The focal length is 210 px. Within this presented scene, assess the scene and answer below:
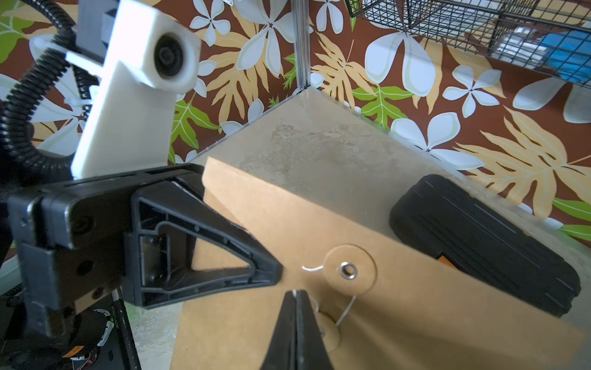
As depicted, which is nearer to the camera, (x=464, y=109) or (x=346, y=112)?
(x=464, y=109)

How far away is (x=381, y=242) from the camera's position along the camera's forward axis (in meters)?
0.09

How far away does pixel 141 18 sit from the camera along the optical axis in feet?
0.30

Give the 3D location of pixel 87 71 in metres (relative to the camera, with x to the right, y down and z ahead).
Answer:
(-0.108, -0.055, 0.108)

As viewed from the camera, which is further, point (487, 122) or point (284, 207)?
point (487, 122)

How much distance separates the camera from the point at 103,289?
0.11 m

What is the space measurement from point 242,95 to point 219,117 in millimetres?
101

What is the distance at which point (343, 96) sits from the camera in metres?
0.69

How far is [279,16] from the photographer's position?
23.65 inches

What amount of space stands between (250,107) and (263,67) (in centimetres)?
12.5

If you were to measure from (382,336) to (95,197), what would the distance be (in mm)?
141

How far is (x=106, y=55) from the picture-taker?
10.4cm

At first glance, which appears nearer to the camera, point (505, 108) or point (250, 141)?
point (505, 108)

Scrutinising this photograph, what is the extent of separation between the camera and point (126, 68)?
0.10 metres

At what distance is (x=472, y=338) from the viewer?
8.7cm

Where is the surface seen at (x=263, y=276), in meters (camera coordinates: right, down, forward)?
(-0.017, 0.046, 0.111)

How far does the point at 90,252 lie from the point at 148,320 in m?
0.41
